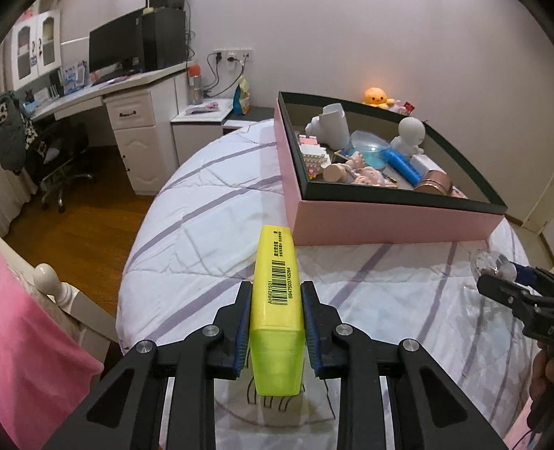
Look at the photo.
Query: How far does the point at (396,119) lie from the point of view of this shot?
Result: 31.2 centimeters
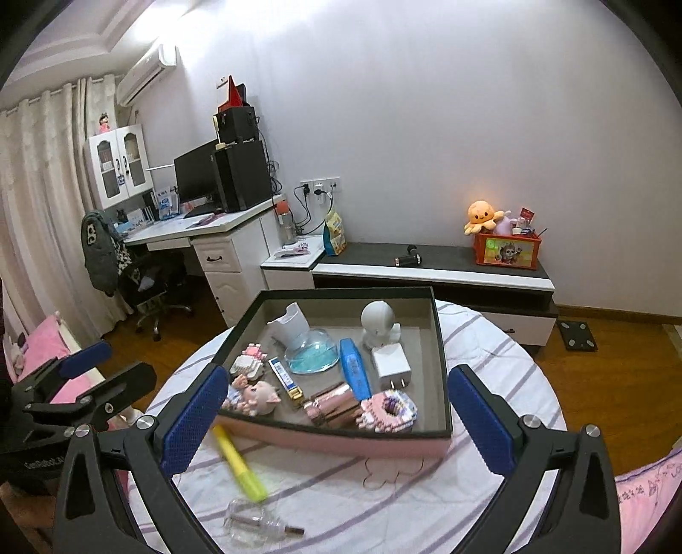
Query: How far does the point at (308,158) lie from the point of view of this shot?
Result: 133.2 centimeters
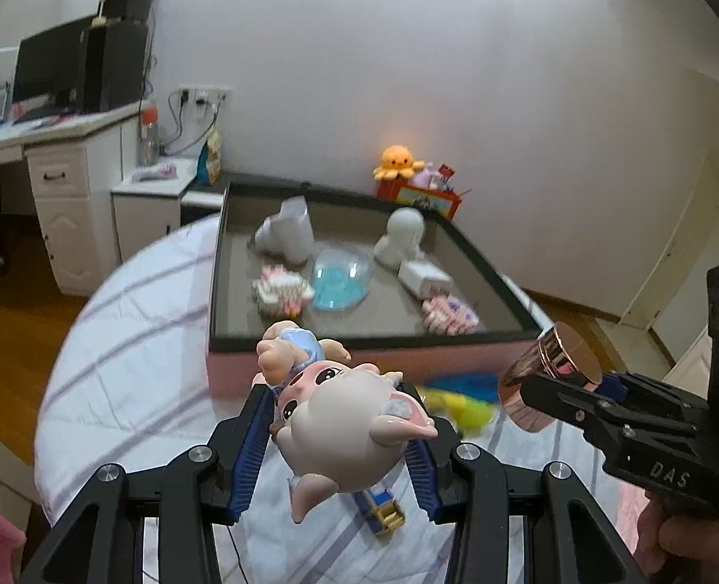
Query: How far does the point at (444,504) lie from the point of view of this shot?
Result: 6.0 centimeters
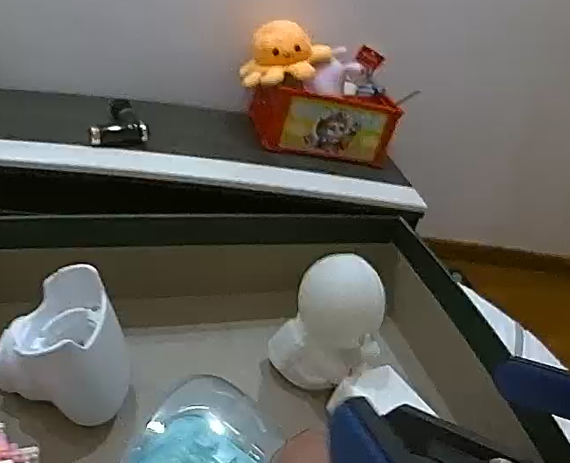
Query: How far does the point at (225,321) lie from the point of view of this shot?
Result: 29.1 centimeters
